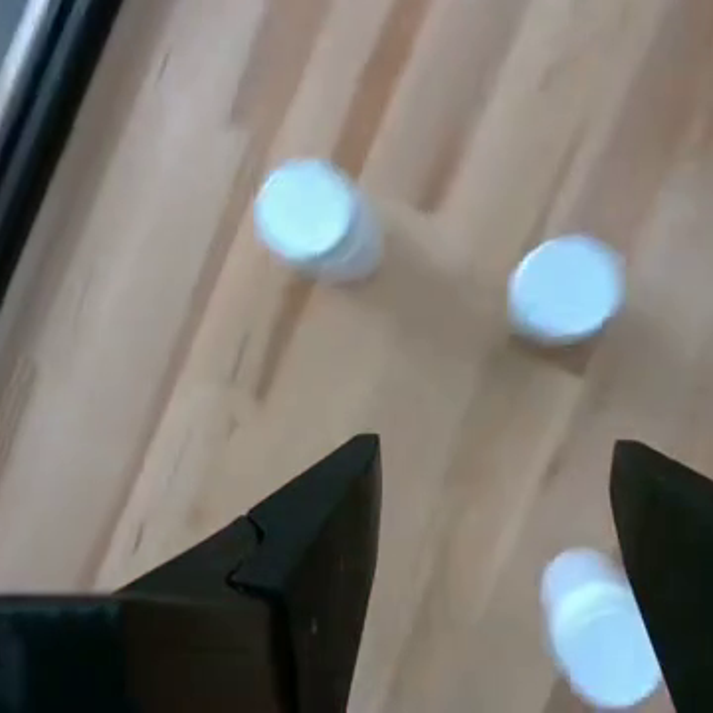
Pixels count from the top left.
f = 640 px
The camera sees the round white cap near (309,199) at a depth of 23.9 centimeters.
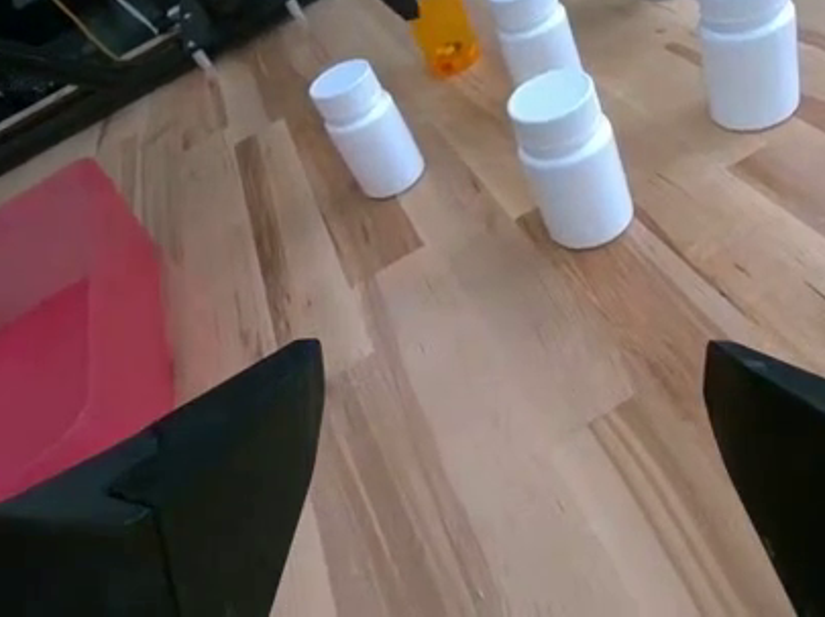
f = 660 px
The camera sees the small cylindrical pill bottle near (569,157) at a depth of 26.3 centimeters.
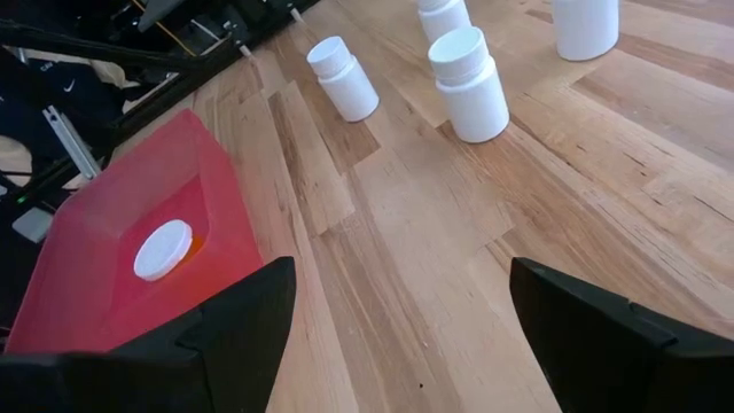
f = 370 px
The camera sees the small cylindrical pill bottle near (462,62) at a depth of 22.5 centimeters.
